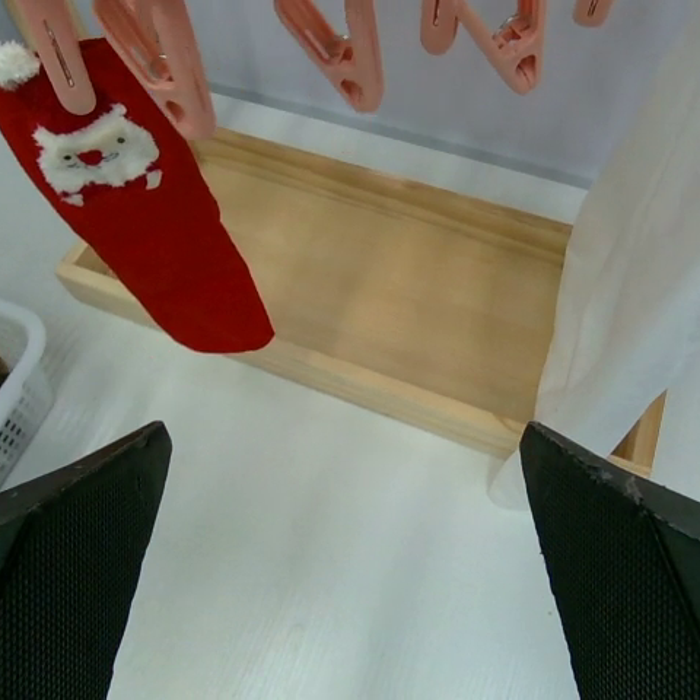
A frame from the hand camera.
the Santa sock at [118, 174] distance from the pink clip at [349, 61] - 12.4 centimetres.
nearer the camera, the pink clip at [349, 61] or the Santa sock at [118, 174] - The pink clip.
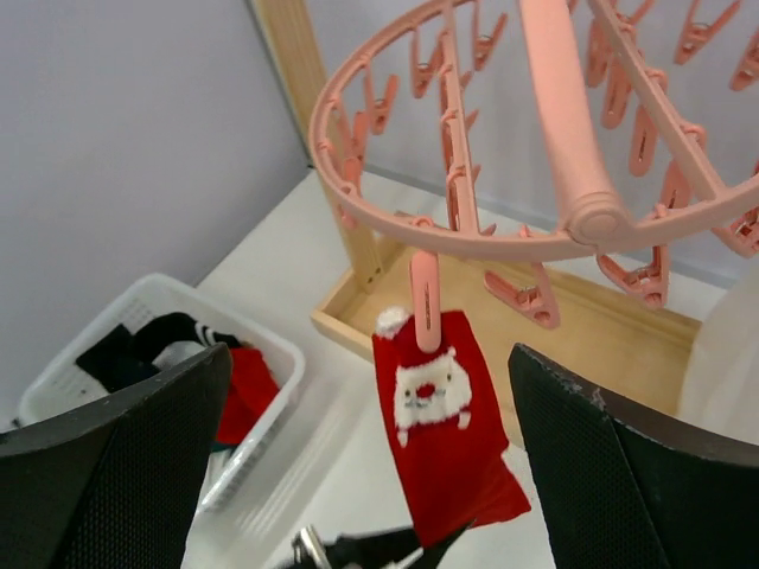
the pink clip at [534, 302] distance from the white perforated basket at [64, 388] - 68.5 centimetres.
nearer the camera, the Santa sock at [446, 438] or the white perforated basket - The Santa sock.
